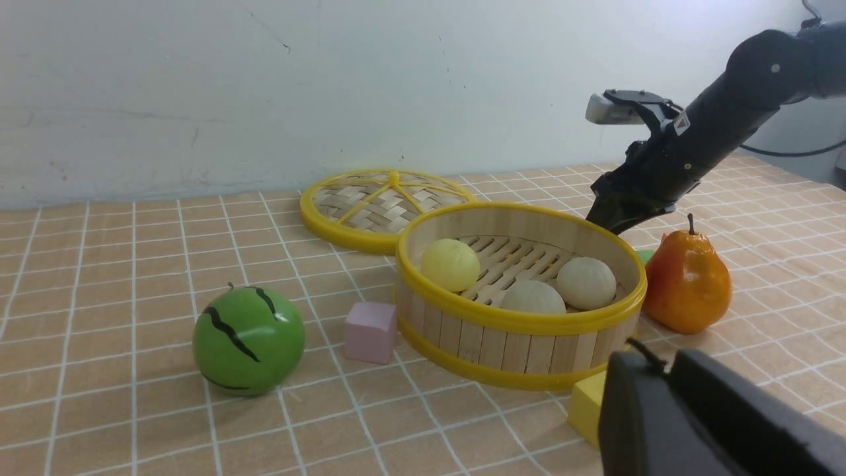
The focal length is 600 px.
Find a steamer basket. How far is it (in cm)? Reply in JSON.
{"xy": [522, 321], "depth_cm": 44.0}
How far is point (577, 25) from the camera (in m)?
0.861
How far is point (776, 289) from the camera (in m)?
0.667
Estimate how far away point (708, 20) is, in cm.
95.2
